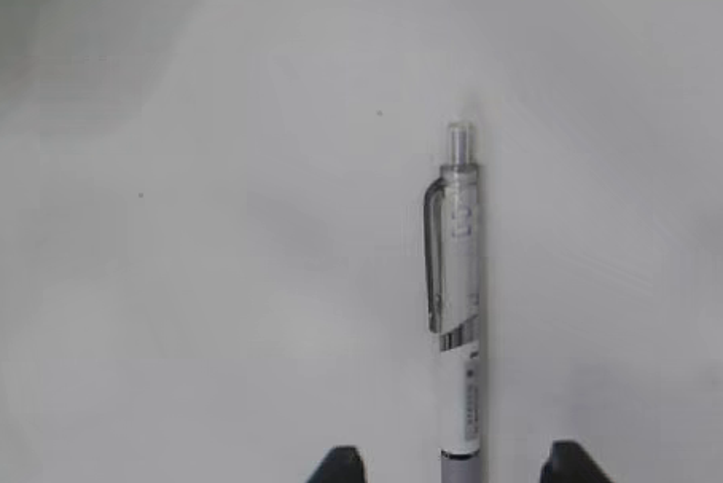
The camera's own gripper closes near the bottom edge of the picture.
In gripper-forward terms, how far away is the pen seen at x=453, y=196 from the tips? 4.1 in.
